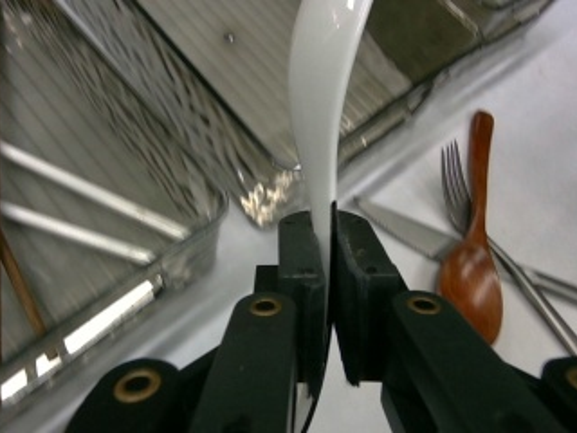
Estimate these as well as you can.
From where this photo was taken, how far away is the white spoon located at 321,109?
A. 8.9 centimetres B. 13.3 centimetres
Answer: A
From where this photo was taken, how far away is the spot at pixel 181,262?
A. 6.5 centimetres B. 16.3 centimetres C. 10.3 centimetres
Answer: B
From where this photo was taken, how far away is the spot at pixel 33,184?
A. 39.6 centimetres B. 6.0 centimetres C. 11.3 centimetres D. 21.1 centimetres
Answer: D
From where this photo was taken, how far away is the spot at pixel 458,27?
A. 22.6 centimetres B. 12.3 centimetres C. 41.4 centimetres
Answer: A
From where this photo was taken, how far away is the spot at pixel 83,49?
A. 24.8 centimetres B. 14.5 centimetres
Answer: A
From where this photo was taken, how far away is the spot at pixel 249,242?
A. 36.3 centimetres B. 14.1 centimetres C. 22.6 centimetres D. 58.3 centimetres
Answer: C
